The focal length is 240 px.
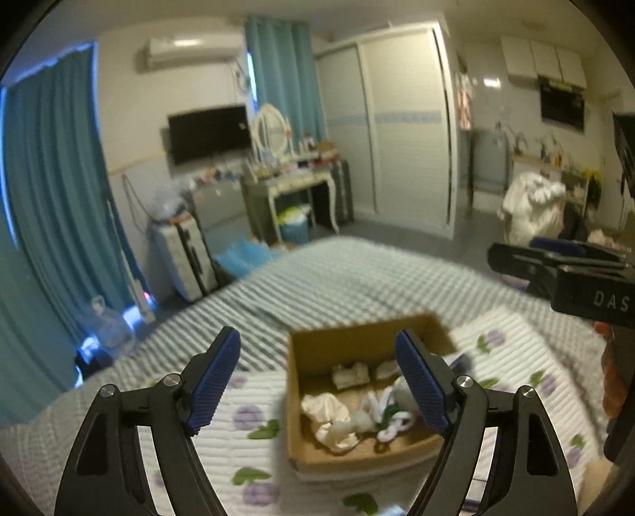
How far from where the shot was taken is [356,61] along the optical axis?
70.78 inches

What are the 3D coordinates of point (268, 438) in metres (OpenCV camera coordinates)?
(-0.065, 0.239, 0.276)

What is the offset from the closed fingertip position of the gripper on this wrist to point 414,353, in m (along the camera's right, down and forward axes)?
(0.042, 0.001, -0.038)

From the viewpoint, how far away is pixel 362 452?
24.9 cm

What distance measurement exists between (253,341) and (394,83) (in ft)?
7.762

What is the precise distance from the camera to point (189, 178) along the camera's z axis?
67.24 inches

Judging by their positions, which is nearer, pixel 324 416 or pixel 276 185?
pixel 324 416

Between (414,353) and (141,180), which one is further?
(141,180)

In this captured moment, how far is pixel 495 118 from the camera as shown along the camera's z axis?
213.5cm

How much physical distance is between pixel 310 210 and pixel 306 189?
23.3cm

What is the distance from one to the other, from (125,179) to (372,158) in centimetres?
228.3

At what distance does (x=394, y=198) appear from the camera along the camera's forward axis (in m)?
2.349

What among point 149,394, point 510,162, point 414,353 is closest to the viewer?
point 149,394

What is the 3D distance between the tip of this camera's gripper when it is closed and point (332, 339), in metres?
0.214

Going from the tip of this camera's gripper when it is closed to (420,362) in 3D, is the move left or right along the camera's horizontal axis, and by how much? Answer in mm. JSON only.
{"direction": "right", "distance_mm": 42}

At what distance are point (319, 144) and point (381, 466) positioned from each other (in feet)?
8.254

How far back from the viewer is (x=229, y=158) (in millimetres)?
1914

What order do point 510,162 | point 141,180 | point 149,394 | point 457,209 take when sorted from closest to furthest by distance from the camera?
point 149,394, point 141,180, point 457,209, point 510,162

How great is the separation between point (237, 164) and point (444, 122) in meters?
1.865

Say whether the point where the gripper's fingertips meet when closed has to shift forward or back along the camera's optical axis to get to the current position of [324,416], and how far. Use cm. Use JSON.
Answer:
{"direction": "forward", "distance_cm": 15.0}

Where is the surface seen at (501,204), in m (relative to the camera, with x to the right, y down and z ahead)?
(2.378, -0.798, 2.400)

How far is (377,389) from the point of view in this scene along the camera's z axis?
1.100 ft

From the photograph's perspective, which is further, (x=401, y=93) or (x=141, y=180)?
(x=401, y=93)

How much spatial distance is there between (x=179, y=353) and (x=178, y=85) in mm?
2095

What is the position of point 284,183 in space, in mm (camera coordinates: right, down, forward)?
(-252, -689, 1937)

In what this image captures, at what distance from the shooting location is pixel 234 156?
1944 millimetres

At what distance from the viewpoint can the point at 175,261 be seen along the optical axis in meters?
1.462
